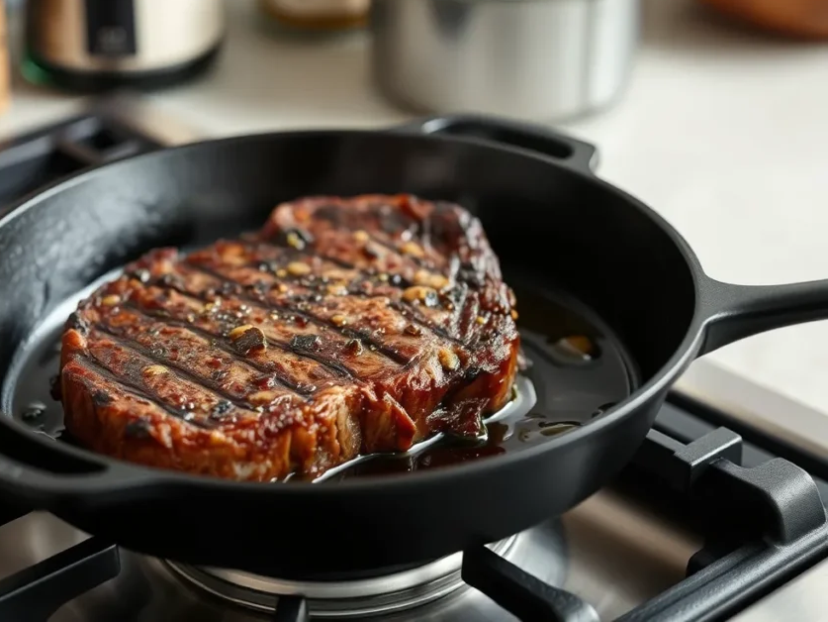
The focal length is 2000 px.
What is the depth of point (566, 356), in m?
0.84
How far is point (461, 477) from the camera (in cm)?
64.9
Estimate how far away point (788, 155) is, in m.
1.05
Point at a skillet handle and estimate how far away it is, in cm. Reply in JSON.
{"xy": [26, 461], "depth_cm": 68.0}
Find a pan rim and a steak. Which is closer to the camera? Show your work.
Pan rim: at (312, 487), depth ≈ 64.4 cm
Steak: at (295, 341), depth ≈ 78.0 cm
Depths: 64.4 < 78.0
Closer to the camera: pan rim
